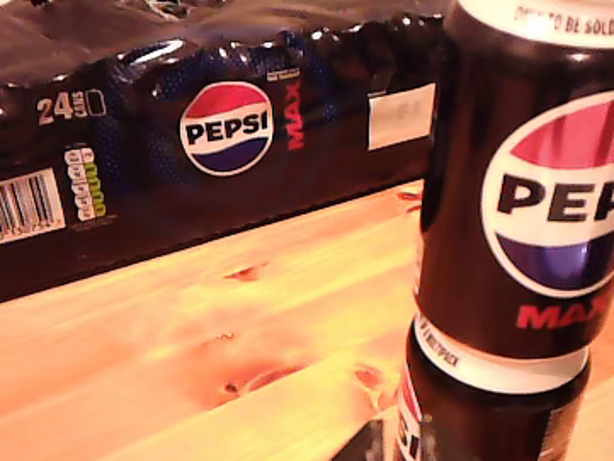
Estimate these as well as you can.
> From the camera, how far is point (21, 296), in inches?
around 17.6 inches
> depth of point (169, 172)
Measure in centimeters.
around 45.7 centimeters
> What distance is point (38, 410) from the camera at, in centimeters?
around 37.4 centimeters
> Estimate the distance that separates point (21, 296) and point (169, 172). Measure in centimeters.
around 10.7 centimeters
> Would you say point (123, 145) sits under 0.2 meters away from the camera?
no
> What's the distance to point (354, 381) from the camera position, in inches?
around 15.3 inches
